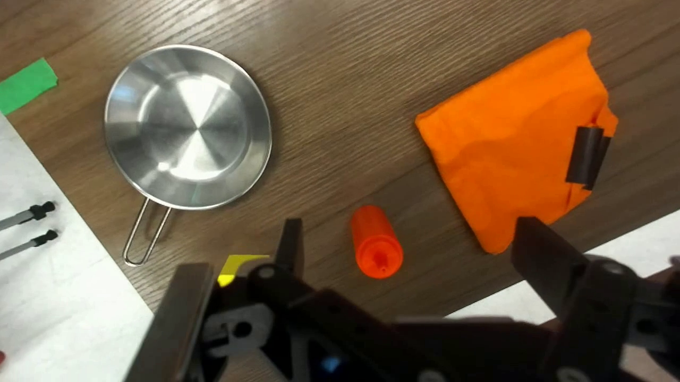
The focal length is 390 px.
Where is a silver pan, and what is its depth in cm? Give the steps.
Position in the image: (188, 128)
Edges: (114, 160), (271, 136)
Size in pixels = sqrt((271 - 114)^2 + (160 - 136)^2) = 159 px
True size ≈ 13.5 cm
Depth = focal length * true size / size in pixels = 390 * 13.5 / 159 = 33.1 cm
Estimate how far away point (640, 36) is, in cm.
33.9
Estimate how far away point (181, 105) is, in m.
0.338
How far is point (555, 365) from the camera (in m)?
0.069
